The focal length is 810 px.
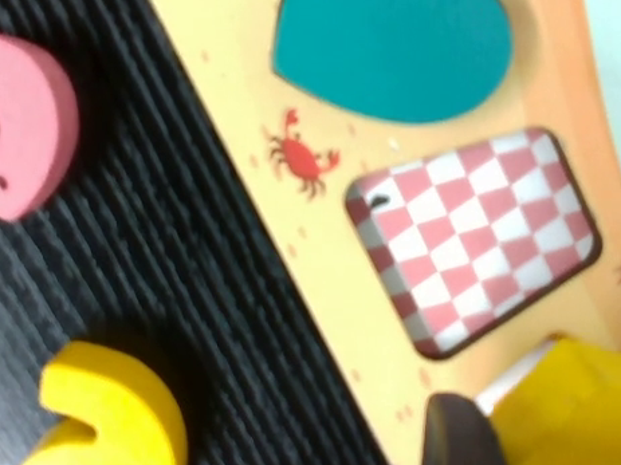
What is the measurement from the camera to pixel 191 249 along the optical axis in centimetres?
14.2

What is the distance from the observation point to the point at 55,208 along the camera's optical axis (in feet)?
0.460

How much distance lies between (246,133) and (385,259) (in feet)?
0.107

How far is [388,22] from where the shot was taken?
0.419 ft

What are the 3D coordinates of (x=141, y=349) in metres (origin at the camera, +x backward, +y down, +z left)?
(-0.145, 0.021, 0.031)

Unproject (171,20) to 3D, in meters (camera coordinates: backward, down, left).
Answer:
(-0.133, -0.035, 0.023)

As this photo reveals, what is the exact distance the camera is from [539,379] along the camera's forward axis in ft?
0.393

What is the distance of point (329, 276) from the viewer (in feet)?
0.465

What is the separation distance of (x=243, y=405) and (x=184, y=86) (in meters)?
0.058

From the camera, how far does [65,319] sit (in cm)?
14.4

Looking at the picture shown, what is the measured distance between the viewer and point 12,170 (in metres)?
0.128

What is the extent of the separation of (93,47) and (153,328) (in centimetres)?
5.0

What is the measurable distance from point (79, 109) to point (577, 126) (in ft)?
0.273

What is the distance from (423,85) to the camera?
5.13 inches

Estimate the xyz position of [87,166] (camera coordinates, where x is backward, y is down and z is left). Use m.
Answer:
(-0.139, -0.011, 0.039)

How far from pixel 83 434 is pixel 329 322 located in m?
0.047

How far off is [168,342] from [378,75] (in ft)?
0.197

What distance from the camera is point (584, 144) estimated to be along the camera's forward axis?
138 mm
